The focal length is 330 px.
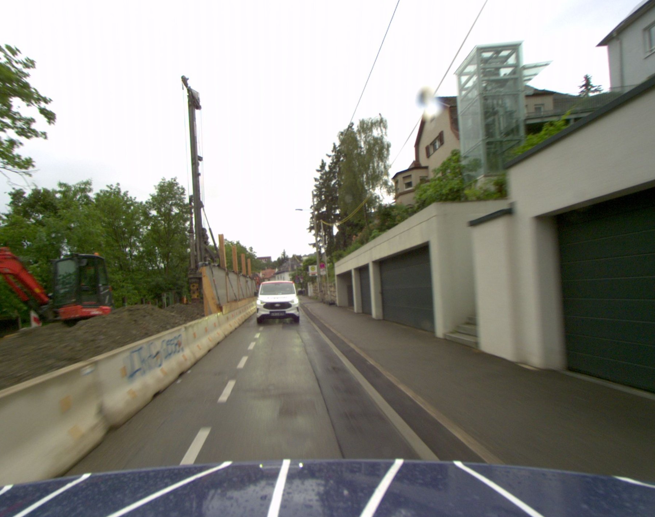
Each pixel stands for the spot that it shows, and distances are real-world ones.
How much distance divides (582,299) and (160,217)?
40.4 m

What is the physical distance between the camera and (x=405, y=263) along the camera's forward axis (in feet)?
35.4

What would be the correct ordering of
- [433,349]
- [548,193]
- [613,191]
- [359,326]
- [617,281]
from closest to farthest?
[613,191]
[617,281]
[548,193]
[433,349]
[359,326]

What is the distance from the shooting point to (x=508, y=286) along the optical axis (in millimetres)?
5511

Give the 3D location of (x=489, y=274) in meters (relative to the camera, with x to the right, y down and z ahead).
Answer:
(2.68, 0.31, 6.01)

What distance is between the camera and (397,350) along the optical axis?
311 inches

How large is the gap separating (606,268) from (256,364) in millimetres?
6017

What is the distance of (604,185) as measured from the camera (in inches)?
167

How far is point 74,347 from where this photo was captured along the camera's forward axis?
4.56 metres

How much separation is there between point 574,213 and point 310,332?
911cm

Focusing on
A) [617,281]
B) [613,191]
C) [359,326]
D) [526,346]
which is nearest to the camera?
[613,191]

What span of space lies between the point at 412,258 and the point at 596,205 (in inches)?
236

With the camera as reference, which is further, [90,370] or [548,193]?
[548,193]

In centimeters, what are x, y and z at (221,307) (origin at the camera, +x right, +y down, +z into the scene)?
(-438, 200, 1303)

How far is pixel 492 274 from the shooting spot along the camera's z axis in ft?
19.4

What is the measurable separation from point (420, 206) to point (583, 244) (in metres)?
22.8

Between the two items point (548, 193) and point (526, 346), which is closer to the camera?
point (548, 193)

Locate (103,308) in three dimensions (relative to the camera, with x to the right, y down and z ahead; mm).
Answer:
(-6961, 1531, 9429)

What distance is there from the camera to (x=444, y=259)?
7.86 meters

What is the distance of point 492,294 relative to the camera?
19.4 feet

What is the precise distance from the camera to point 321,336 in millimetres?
10970

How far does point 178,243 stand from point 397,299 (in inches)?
1186

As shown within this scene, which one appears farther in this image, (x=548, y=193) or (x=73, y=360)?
(x=548, y=193)
